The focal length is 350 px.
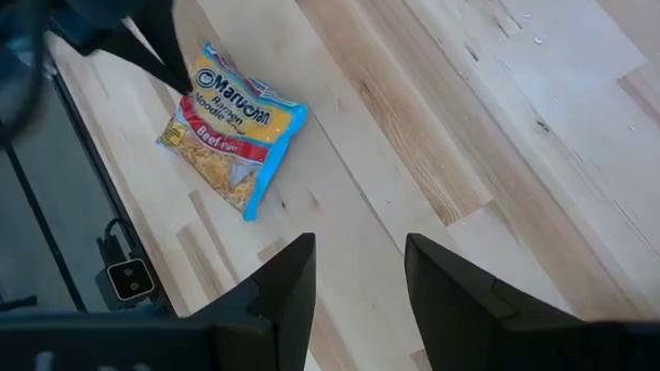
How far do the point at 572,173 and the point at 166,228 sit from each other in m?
0.409

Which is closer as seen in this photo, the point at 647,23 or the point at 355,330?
the point at 647,23

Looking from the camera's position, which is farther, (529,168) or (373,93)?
(373,93)

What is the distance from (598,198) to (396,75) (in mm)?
180

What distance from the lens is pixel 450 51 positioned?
28.5 centimetres

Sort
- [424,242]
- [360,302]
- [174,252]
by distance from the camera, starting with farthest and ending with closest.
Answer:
[174,252]
[360,302]
[424,242]

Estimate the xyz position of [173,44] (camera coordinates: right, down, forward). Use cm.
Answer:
(-10.8, -9.7, 24.1)

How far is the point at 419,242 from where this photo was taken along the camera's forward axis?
0.322 ft

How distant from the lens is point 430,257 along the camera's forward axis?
0.086 meters

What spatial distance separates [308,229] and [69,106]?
1.285 feet

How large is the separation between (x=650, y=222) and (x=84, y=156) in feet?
1.951

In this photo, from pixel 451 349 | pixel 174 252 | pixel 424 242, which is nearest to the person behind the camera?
pixel 451 349

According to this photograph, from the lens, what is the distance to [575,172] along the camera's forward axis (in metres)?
0.254

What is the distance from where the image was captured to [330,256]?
33.3cm

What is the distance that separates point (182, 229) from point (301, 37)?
250 millimetres

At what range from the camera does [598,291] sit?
0.822 feet

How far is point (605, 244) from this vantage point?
248mm

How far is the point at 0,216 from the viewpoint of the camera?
1.912m

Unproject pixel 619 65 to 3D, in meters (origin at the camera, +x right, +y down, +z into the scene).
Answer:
(0.202, -0.084, 0.242)

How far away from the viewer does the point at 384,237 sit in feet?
1.023

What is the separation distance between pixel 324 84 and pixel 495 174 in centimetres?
17.0

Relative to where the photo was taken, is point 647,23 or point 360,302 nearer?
point 647,23

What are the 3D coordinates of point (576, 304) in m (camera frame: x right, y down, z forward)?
(0.183, 0.089, 0.256)
